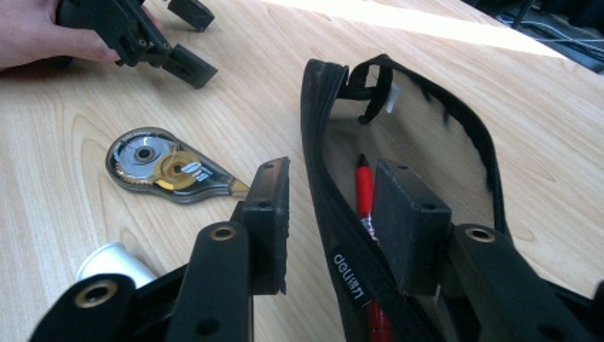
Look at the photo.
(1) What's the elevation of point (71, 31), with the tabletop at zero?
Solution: 4.9 centimetres
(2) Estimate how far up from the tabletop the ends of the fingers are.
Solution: 9.1 centimetres
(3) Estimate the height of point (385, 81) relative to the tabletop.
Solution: 4.7 centimetres
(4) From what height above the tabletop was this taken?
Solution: 18.6 centimetres
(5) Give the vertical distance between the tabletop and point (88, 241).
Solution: 0.0 centimetres
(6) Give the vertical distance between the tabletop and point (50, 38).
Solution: 4.6 centimetres
